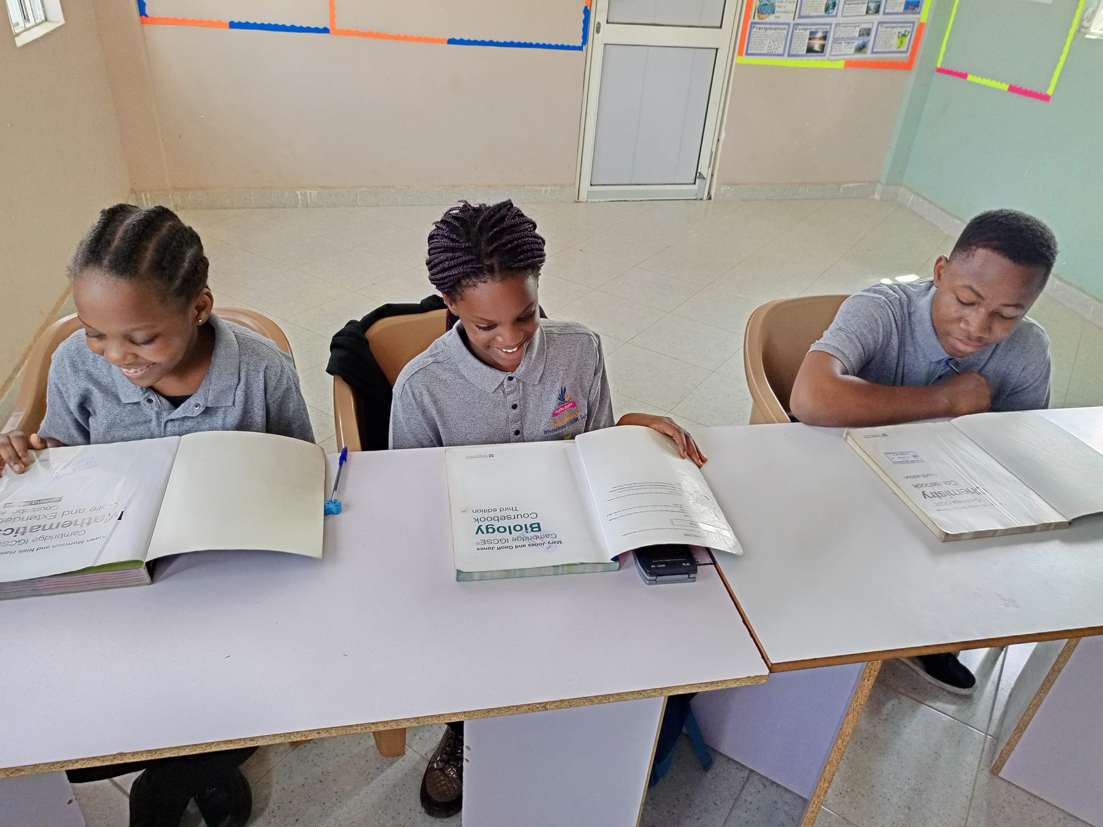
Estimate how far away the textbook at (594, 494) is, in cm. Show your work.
Edge pixels: (450, 518), (709, 486)
Physical size ≈ 38.6 cm
Apparent size = sqrt((709 - 450)^2 + (518 - 486)^2) = 261 px
Focal length ≈ 800 px
Depth = focal length * physical size / apparent size = 800 * 38.6 / 261 = 118.3 cm
